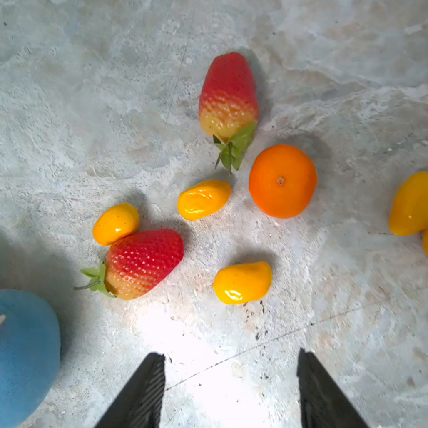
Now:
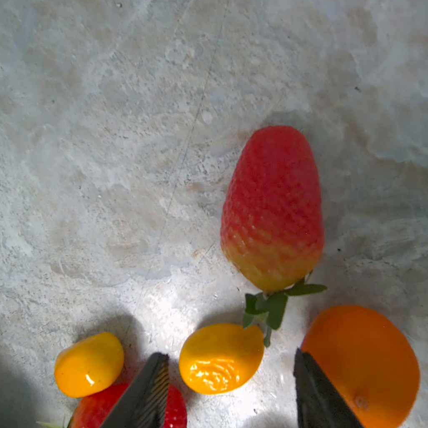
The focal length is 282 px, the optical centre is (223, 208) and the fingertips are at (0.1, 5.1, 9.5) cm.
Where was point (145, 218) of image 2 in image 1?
[152, 128]
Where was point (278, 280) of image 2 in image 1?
[231, 127]
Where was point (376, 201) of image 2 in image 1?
[291, 94]
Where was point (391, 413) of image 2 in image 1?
[297, 188]
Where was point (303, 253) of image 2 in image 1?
[244, 108]
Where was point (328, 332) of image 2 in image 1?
[264, 154]
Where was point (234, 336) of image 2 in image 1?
[210, 180]
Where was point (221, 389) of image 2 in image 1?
[204, 211]
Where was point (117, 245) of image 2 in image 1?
[133, 149]
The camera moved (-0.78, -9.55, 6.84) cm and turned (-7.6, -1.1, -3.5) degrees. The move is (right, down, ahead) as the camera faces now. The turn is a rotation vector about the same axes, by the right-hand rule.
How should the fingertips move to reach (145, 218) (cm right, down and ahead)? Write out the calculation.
In image 1: (152, 128)
Lens distortion: small
Corrected for the turn = (152, 128) rotated by (7.6, 1.1, 3.5) degrees = (161, 82)
Parallax in y = 82 - 218 = -136 px
Pixels from centre = 82 - 208 = -126 px
Depth = (focal length × move down - pixels from centre × move ahead) / parallax = (282 × (-9.55) - (-126) × 6.84) / (-136) = (-2693.1 - (-861.84)) / (-136) = -1831.26 / (-136) = 13.5 cm
Right of the camera = (x - centre x) × depth / focal length = (145 - 223) × 13.5 / 282 = -3.7 cm
Down from the camera = (y - centre y) × depth / focal length = (218 - 208) × 13.5 / 282 = 0.5 cm
From the fingertips = (right, down, depth) - fingertips = (-3.7, 0.5, 13.5) - (0.1, 5.1, 9.5) = (-3.8, -4.6, 4.0) cm
Between the fingers? no
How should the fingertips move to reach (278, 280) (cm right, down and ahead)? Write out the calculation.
In image 1: (231, 127)
Lens distortion: small
Corrected for the turn = (231, 127) rotated by (7.6, 1.1, 3.5) degrees = (243, 85)
Parallax in y = 85 - 280 = -195 px
Pixels from centre = 85 - 208 = -123 px
Depth = (focal length × move down - pixels from centre × move ahead) / parallax = (282 × (-9.55) - (-123) × 6.84) / (-195) = (-2693.1 - (-841.32)) / (-195) = -1851.78 / (-195) = 9.5 cm
Right of the camera = (x - centre x) × depth / focal length = (278 - 223) × 9.5 / 282 = 1.9 cm
Down from the camera = (y - centre y) × depth / focal length = (280 - 208) × 9.5 / 282 = 2.4 cm
From the fingertips = (right, down, depth) - fingertips = (1.9, 2.4, 9.5) - (0.1, 5.1, 9.5) = (1.8, -2.7, 0.0) cm
Between the fingers? no
